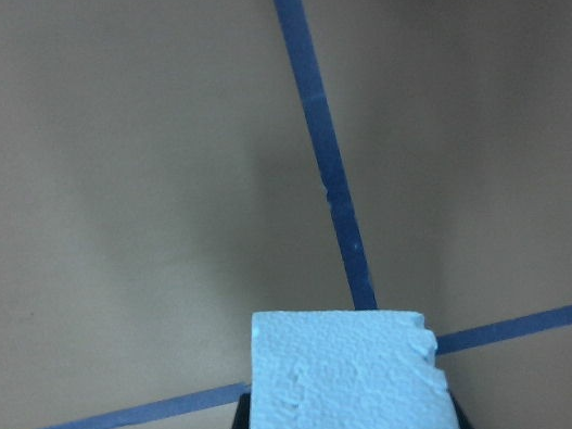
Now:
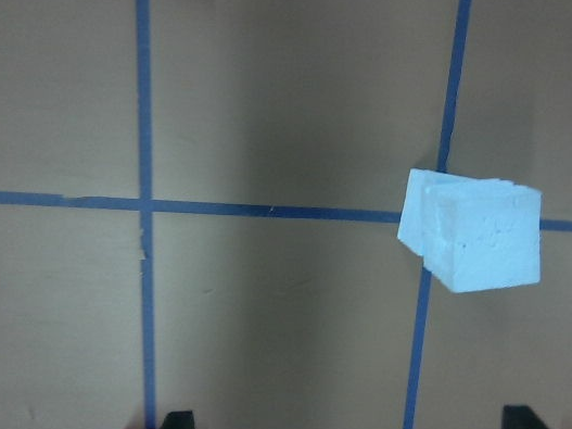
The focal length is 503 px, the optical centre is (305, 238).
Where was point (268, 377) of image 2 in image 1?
out of view
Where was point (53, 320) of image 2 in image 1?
out of view
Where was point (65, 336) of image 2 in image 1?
out of view
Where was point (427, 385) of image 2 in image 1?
out of view
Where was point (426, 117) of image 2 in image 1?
out of view
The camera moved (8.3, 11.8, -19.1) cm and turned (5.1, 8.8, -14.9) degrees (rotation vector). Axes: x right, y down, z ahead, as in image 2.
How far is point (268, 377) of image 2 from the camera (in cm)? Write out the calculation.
Match in image 1: out of view, so can't triangulate
Estimated depth ≈ 47.1 cm
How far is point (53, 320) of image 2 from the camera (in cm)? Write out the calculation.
Match in image 1: out of view, so can't triangulate
Estimated depth ≈ 43.9 cm
